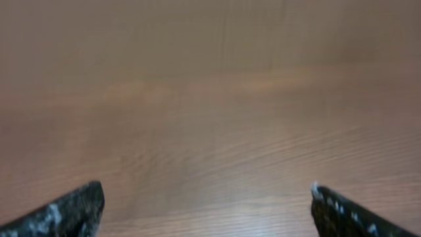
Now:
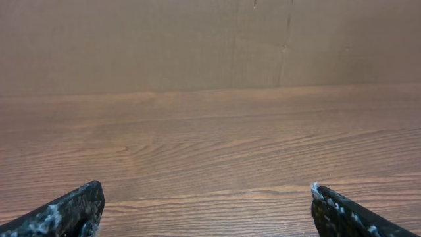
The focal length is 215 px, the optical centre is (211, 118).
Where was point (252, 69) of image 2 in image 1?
[243, 53]
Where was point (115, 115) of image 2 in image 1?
[106, 116]
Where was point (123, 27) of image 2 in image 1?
[101, 17]
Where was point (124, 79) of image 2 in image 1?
[110, 70]
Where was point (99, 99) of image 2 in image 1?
[87, 93]
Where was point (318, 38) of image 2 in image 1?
[315, 18]
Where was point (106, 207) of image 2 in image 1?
[111, 227]
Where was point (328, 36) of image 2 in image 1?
[326, 16]
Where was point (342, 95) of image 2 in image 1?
[333, 80]
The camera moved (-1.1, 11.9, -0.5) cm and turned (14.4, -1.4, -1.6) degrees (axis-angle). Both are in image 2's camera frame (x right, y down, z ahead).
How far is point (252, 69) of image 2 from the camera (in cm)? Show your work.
In image 1: (243, 53)
Lens distortion: small
Corrected for the turn = (243, 53) rotated by (-14.4, 1.4, 1.6) degrees = (248, 110)
Disparity in y = 110 - 69 = 41 px
Pixels from centre = 110 - 118 = -8 px
Depth = (focal length · move down - pixels from centre · move ahead) / disparity = (215 · 11.9 - (-8) · (-0.5)) / 41 = (2558.5 - 4) / 41 = 2554.5 / 41 = 62.3 cm
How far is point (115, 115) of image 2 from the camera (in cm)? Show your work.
In image 1: (106, 116)
Lens distortion: small
Corrected for the turn = (106, 116) rotated by (-14.4, 1.4, 1.6) degrees = (109, 168)
Disparity in y = 168 - 115 = 53 px
Pixels from centre = 168 - 118 = 50 px
Depth = (focal length · move down - pixels from centre · move ahead) / disparity = (215 · 11.9 - 50 · (-0.5)) / 53 = (2558.5 - (-25)) / 53 = 2583.5 / 53 = 48.7 cm
